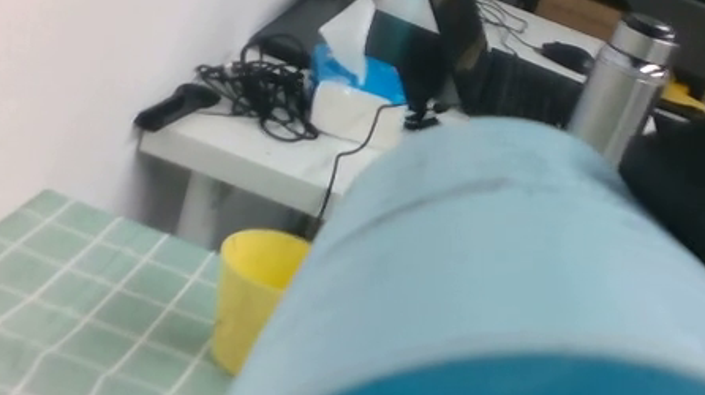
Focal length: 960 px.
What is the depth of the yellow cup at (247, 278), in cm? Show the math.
Real size ≈ 8.6 cm
Opposite edges: (213, 337), (275, 231)
Apparent size = √((275 - 213)² + (337 - 231)²) = 123 px
Distance from the camera = focal length · real size / apparent size = 960 · 8.6 / 123 = 67.1 cm
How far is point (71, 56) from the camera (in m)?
0.755
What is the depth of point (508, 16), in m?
2.230
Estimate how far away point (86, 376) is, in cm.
60.6
